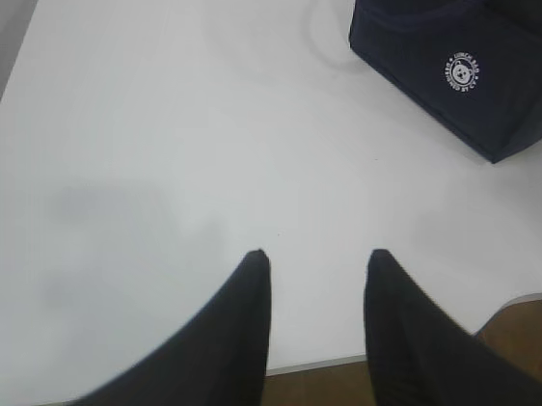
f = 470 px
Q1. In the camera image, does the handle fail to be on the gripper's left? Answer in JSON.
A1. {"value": "yes"}

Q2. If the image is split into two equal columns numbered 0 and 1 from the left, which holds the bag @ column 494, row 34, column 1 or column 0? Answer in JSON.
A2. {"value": "column 1"}

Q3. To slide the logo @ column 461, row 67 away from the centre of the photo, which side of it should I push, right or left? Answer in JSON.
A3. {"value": "left"}

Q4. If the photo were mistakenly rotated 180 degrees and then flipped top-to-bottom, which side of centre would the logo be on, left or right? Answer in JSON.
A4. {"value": "left"}

